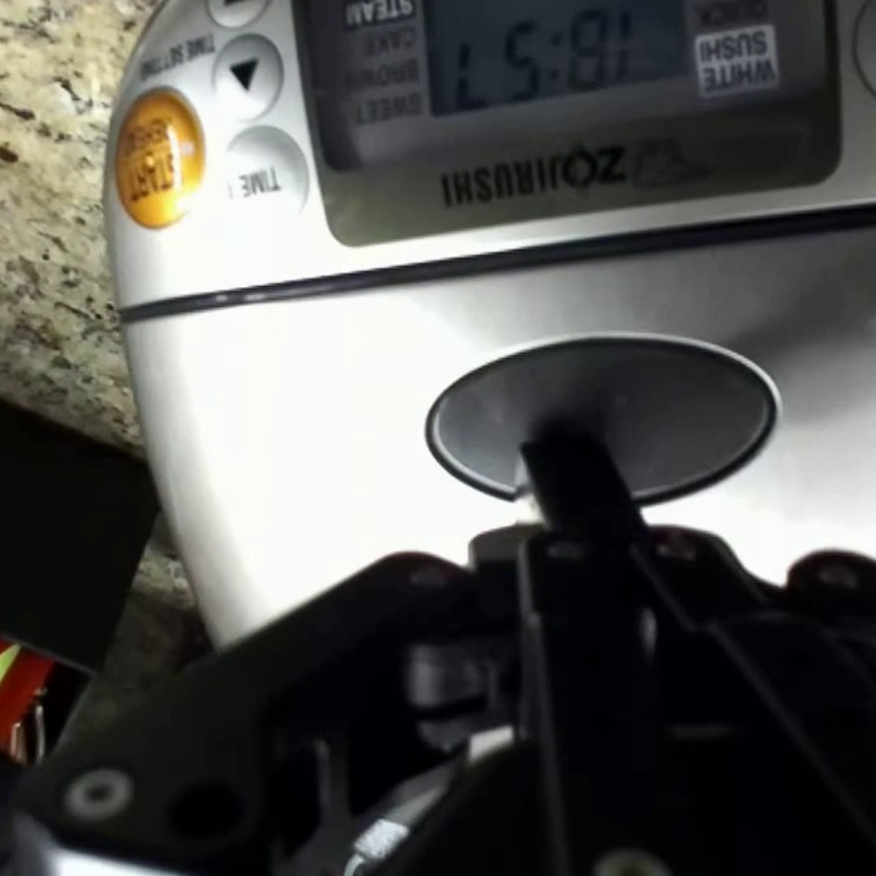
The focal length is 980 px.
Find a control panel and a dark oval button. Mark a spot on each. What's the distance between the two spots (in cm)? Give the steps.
Control panel: pixel (564, 67), depth ≈ 16.0 cm
Dark oval button: pixel (683, 407), depth ≈ 16.8 cm
Difference across the image ≈ 6.0 cm
Depth difference = 16.8 - 16.0 = 0.8 cm
Straight-line distance = √(difference across the image² + depth difference²) = √(6.0² + 0.8²) = 6.1 cm
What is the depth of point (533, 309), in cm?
16.4
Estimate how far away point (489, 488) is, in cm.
18.3
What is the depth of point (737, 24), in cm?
15.4
